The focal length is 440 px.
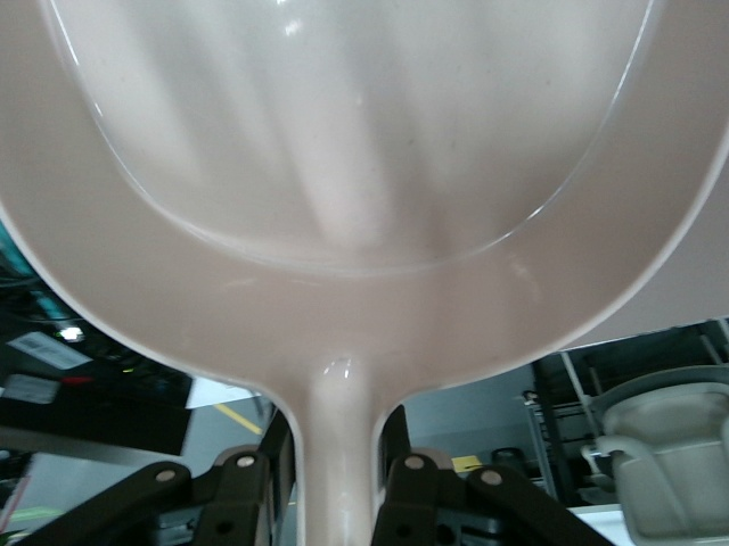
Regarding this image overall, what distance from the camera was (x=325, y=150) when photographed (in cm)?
17.7

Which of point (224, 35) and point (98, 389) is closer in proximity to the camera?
point (224, 35)

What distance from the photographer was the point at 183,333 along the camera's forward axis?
0.507 feet

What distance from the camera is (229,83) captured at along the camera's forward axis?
165 millimetres

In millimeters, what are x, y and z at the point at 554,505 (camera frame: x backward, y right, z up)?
(-99, 42, -52)

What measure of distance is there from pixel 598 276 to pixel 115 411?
702 millimetres

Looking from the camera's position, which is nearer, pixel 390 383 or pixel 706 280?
pixel 390 383

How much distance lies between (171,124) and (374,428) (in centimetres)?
13.5

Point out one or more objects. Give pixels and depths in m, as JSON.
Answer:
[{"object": "pan", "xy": [365, 171], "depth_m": 0.180}]

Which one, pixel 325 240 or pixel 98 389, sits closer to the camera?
pixel 325 240

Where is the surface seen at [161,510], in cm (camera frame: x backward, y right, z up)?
(-10.3, -4.9, -5.5)

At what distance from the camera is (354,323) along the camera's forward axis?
0.172m

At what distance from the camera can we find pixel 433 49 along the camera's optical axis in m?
0.161

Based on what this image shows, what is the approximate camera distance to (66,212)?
146 mm

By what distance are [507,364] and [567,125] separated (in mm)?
92

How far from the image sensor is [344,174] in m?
0.180

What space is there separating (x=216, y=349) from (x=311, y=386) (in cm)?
3.7

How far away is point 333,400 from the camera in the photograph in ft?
0.462
